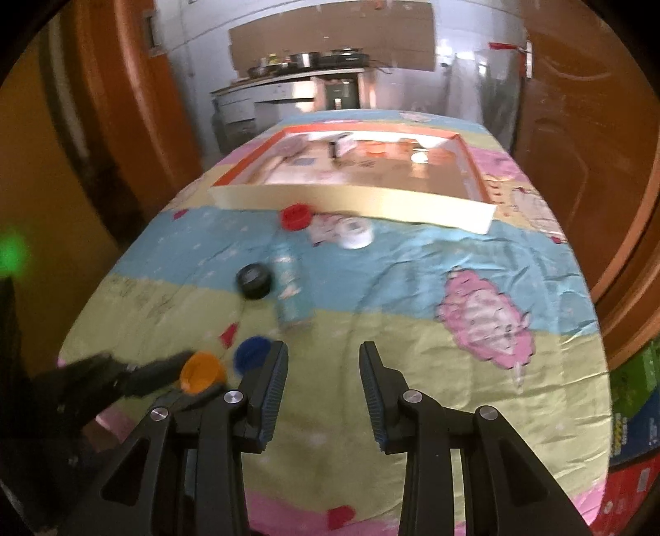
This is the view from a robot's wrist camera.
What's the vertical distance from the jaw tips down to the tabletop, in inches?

0.9 in

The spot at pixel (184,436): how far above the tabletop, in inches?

2.8 in

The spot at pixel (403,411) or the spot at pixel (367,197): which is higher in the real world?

the spot at pixel (403,411)

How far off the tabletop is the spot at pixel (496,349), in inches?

0.0 in

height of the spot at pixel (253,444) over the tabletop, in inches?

2.6 in

